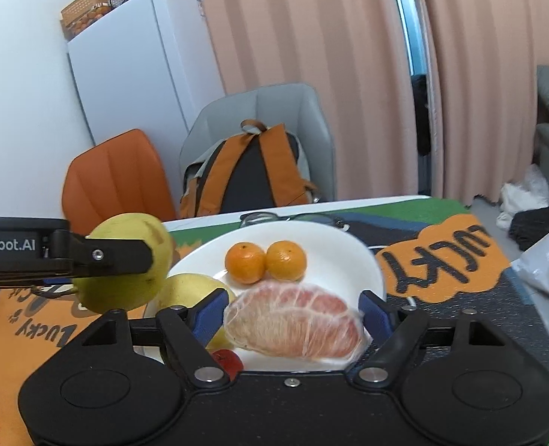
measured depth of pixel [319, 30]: 1102 mm.
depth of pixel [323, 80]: 1239 mm.
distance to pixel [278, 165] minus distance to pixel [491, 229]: -598 mm.
